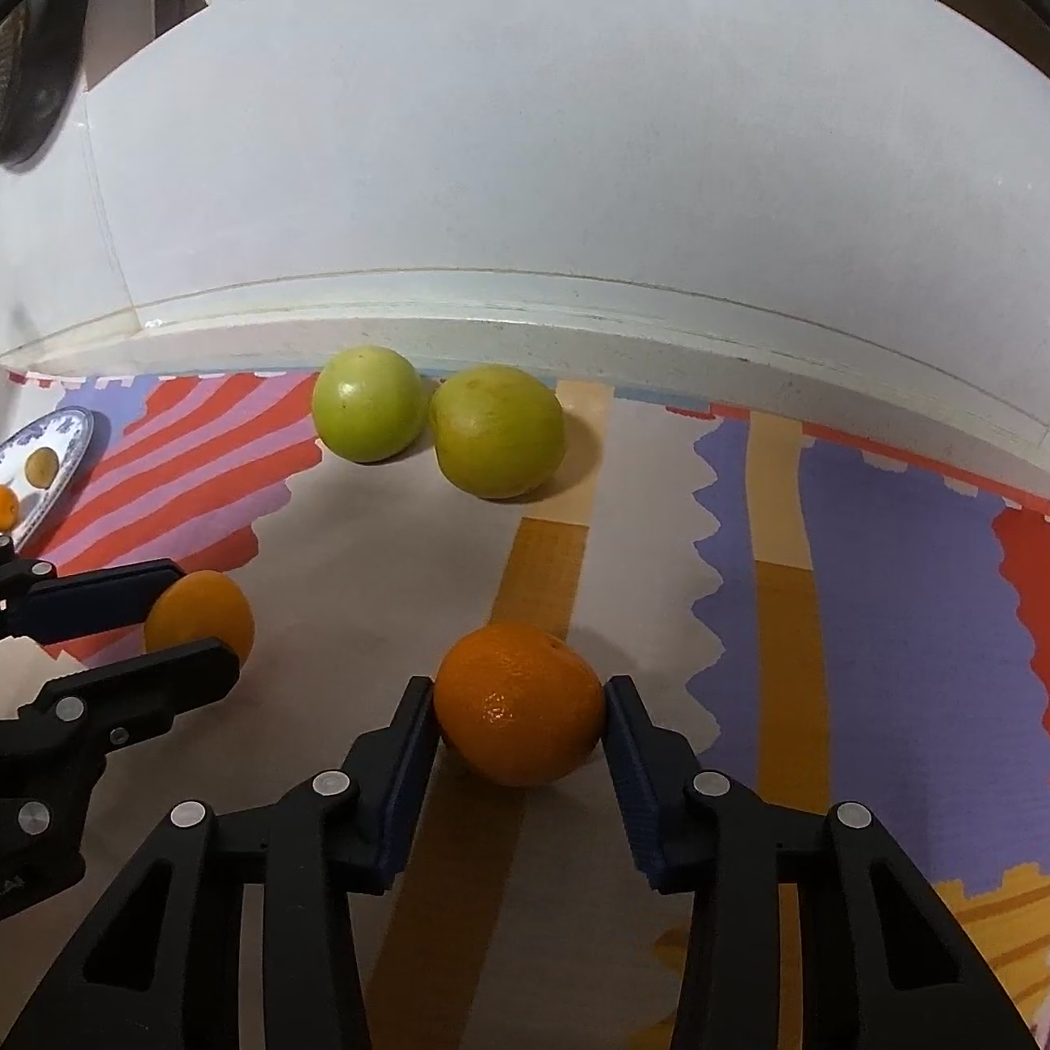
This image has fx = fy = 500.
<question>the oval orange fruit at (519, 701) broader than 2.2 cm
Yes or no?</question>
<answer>yes</answer>
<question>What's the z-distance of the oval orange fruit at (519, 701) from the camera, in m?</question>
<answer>0.10 m</answer>
